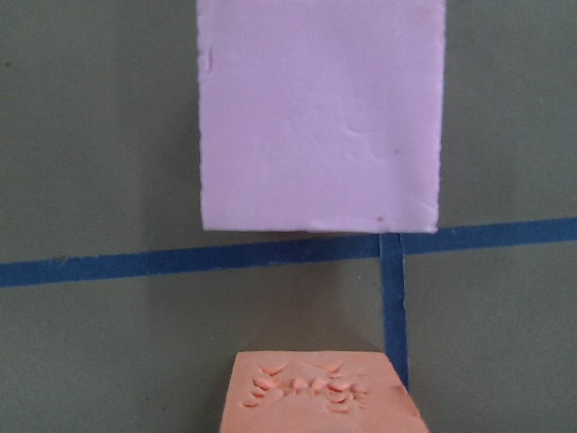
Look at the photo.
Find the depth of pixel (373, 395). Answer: approx. 0.140 metres
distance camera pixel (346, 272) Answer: approx. 0.170 metres
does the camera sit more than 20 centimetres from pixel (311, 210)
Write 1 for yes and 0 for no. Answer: 0
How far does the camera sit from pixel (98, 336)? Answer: approx. 0.168 metres
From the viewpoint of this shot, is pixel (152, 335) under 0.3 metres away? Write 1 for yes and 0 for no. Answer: 1
